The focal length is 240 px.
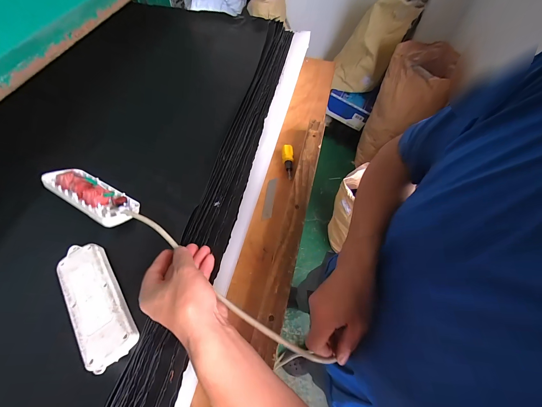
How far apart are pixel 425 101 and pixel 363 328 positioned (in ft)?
4.882

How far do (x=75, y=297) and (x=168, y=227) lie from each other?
0.136 meters

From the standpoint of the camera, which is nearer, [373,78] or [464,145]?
[464,145]

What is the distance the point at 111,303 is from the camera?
0.973ft

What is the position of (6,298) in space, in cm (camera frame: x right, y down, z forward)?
(-45.7, 16.5, 42.0)

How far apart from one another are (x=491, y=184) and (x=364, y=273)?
0.550 feet

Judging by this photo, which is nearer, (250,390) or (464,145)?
(250,390)

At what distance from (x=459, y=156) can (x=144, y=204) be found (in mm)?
421

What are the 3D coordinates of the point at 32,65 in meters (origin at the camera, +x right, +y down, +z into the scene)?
(-0.451, -0.261, 0.459)

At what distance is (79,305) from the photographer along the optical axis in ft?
0.977

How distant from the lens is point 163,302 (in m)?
0.241

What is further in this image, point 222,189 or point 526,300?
point 222,189

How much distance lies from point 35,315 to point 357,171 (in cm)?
111.8

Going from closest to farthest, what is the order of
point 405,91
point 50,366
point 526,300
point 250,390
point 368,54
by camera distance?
point 526,300
point 250,390
point 50,366
point 405,91
point 368,54

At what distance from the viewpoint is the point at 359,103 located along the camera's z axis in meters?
1.855

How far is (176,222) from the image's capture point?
1.182ft

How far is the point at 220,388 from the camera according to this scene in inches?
8.06

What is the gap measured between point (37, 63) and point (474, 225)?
0.724m

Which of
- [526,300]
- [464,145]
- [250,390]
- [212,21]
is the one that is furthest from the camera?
[212,21]

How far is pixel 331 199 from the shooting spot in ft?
5.551

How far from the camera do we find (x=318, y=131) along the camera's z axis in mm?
557

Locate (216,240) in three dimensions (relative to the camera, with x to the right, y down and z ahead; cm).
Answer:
(-8.8, 6.0, 39.0)

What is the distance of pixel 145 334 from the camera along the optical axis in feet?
0.987
